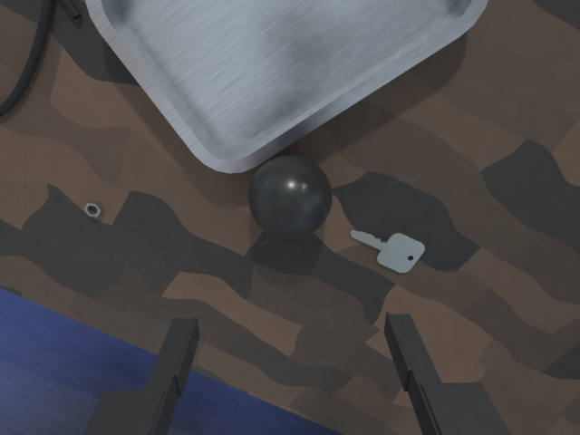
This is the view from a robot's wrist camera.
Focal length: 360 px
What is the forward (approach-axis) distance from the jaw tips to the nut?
116mm from the fingertips.

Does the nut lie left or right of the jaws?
The nut? left.

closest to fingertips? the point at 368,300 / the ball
Closer one's the ball.

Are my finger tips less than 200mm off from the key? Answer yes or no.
Yes

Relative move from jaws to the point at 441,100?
That's 89mm to the right, 67mm up and 113mm forward.

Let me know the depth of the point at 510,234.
250mm, roughly.

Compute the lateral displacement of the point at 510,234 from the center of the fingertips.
Maybe 153mm to the right.

